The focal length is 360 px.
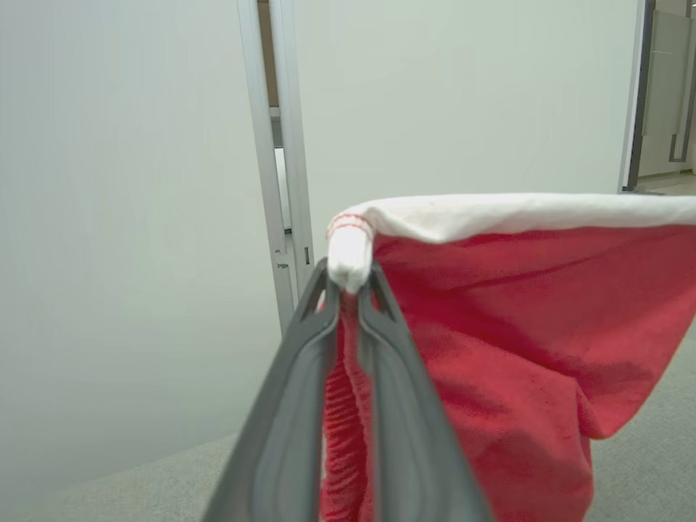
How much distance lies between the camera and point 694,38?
328.2cm

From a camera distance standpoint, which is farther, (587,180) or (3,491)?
(587,180)

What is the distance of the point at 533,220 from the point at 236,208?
562 mm

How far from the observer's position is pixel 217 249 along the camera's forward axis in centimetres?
61.0

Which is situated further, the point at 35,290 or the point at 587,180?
the point at 587,180

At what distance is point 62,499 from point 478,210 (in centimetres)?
48.3

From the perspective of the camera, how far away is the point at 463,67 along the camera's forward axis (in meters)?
0.706

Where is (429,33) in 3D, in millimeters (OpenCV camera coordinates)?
(156, -434, 660)

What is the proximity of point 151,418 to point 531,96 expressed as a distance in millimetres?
1029

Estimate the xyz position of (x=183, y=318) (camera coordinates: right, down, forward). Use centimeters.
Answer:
(-28.9, 10.2, 61.4)

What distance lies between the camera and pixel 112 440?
613 mm

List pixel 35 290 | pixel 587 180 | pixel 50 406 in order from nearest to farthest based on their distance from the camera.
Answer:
pixel 35 290
pixel 50 406
pixel 587 180

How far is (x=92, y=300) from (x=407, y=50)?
70.4 cm

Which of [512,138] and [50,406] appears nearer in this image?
[50,406]

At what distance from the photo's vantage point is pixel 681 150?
142.09 inches

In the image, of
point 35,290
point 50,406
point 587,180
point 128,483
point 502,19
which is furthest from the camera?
point 587,180

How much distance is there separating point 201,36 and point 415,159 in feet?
1.421

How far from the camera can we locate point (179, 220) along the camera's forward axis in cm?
57.3

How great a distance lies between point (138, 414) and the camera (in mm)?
622

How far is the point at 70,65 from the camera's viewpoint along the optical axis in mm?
464

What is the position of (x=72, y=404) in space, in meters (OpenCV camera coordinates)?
(-0.462, 0.242, 0.572)

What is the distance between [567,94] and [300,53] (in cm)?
65.4

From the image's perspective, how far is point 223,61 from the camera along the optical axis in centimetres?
54.2
